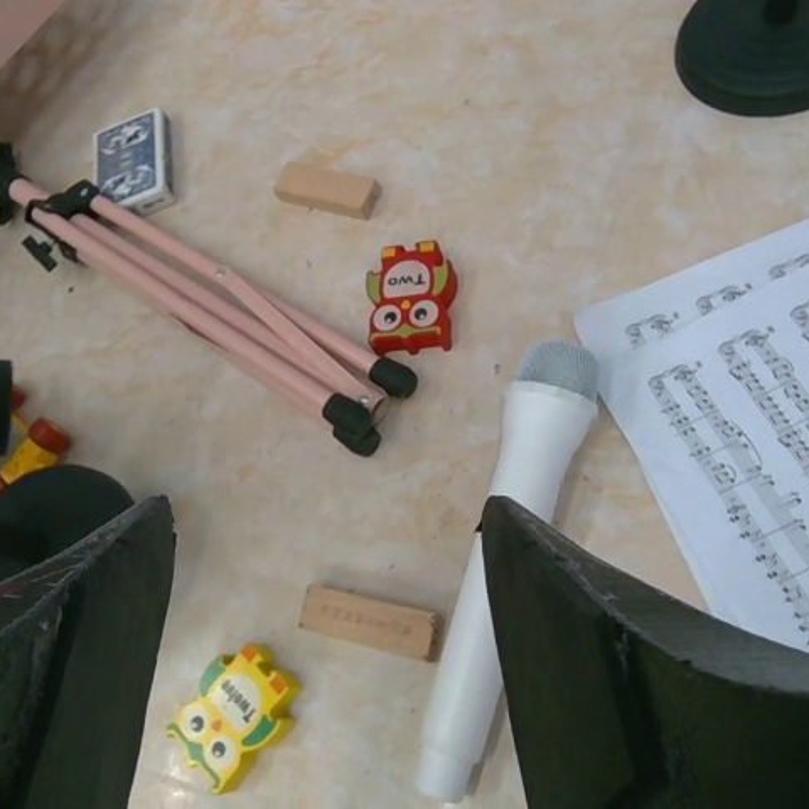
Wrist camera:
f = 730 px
Q1. Can I get the width of the red owl toy located at column 413, row 282? No need to be exact.
A1. Something like 51 mm.

Q2. Seen from the camera, which is farther off, the white microphone located at column 553, row 408 or the black round-based mic holder located at column 771, row 54?
A2. The black round-based mic holder, it's more distant.

Q3. What's the distance to the red owl toy located at column 413, row 282 from the camera position? No need to be exact.
A3. The red owl toy located at column 413, row 282 sits about 449 mm away.

